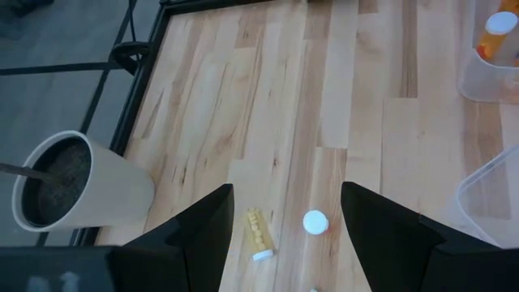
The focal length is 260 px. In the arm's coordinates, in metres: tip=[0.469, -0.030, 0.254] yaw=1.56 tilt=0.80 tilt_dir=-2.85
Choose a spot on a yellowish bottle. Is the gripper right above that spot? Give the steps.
Yellowish bottle: at (259, 234)
Spot straight below the gripper: (331, 240)
Gap right in the picture ≈ -0.097 m
Gap up in the picture ≈ 0.010 m
Picture right, in the arm's axes = (cos(yaw), sin(yaw)) = (cos(1.56), sin(1.56)) = (0.011, 1.000)
Picture up, in the arm's axes = (-sin(yaw), cos(yaw)) = (-1.000, 0.011)
Move = gap right * picture right + gap up * picture up = -0.097 * (0.011, 1.000) + 0.010 * (-1.000, 0.011) = (-0.011, -0.097) m
New position = tip + move = (0.469, -0.030) + (-0.011, -0.097) = (0.458, -0.127) m
Length of the move = sqrt((-0.011)^2 + (-0.097)^2) = 0.098 m
Lined up (within 0.02 m)? 0.098 >= 0.02, so no
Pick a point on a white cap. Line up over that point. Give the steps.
White cap: at (315, 222)
Spot straight below the gripper: (331, 240)
Gap right in the picture ≈ -0.010 m
Gap up in the picture ≈ 0.014 m
Picture right, in the arm's axes = (cos(yaw), sin(yaw)) = (cos(1.56), sin(1.56)) = (0.011, 1.000)
Picture up, in the arm's axes = (-sin(yaw), cos(yaw)) = (-1.000, 0.011)
Move = gap right * picture right + gap up * picture up = -0.010 * (0.011, 1.000) + 0.014 * (-1.000, 0.011) = (-0.014, -0.010) m
New position = tip + move = (0.469, -0.030) + (-0.014, -0.010) = (0.455, -0.040) m
Length of the move = sqrt((-0.014)^2 + (-0.010)^2) = 0.017 m
Lined up already (within 0.02 m)? 0.017 < 0.02, so yes
